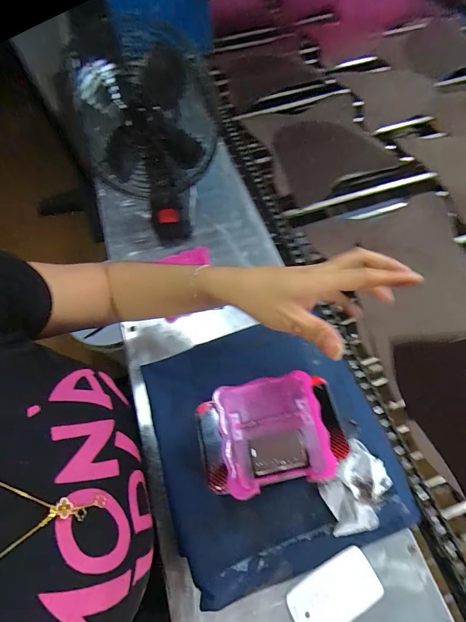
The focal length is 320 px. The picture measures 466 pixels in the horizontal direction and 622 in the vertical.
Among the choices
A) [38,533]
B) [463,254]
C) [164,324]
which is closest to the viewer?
[38,533]

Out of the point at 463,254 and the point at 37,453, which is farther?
the point at 463,254

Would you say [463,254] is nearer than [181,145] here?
No

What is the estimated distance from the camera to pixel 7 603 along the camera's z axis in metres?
0.17

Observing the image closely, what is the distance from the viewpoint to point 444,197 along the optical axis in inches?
25.59

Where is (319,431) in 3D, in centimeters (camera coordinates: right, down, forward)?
(8.8, 12.2, 32.7)

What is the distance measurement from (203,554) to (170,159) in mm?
527

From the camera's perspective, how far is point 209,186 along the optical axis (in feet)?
2.16

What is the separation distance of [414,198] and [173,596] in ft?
2.47

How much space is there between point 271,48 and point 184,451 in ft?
3.83

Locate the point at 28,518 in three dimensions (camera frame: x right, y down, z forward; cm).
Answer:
(-12.6, 12.8, 19.8)

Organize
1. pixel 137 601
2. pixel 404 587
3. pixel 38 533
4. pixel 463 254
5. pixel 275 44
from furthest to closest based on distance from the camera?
pixel 275 44, pixel 463 254, pixel 404 587, pixel 137 601, pixel 38 533

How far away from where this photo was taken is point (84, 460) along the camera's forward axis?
250 mm

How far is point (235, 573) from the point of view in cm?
37.2

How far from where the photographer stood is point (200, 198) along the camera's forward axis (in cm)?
65.1

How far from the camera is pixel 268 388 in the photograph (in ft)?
1.13

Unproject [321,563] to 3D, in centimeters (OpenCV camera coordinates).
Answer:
(10.4, 29.7, 37.9)

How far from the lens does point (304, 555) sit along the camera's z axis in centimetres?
38.3

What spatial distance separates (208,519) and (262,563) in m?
0.08

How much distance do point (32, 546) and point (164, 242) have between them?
1.681 feet

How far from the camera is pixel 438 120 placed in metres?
0.79

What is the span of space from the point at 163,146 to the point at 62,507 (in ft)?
1.46

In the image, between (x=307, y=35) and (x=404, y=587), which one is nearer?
(x=404, y=587)
